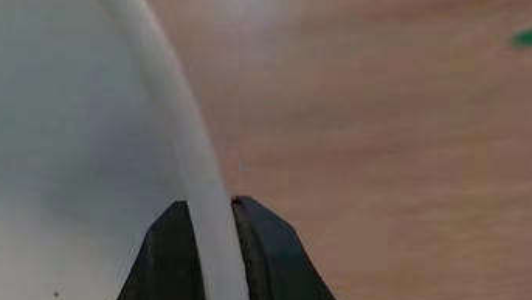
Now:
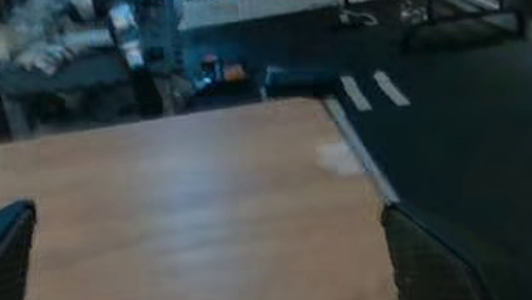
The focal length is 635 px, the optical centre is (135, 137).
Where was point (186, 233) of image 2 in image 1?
out of view
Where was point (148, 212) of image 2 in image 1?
out of view
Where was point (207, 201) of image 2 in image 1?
out of view
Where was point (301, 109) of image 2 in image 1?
out of view
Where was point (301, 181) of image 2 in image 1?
out of view
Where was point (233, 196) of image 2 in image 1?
out of view
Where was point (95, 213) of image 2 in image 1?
out of view
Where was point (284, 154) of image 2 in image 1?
out of view
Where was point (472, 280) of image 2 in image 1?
on the gripper
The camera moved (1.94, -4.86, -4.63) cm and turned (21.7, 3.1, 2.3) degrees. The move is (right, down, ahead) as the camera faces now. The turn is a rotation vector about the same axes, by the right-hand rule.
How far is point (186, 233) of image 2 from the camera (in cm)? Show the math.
Same point in image 1: out of view, so can't triangulate
Estimated depth ≈ 37.9 cm
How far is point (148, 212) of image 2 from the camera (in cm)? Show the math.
Same point in image 1: out of view, so can't triangulate
Estimated depth ≈ 41.0 cm
